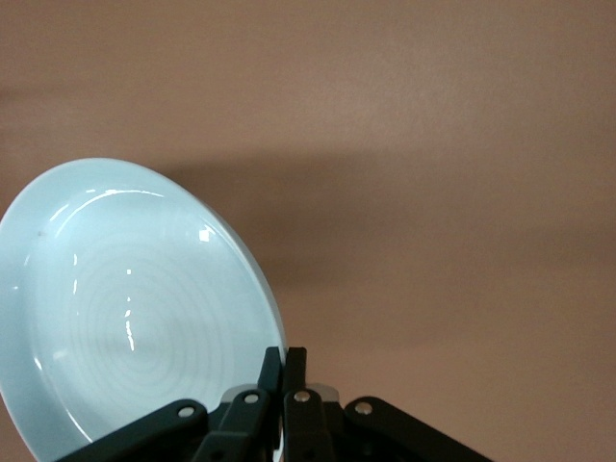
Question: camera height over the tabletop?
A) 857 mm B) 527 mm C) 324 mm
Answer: C

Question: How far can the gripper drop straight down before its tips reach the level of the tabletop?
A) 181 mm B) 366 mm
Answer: A

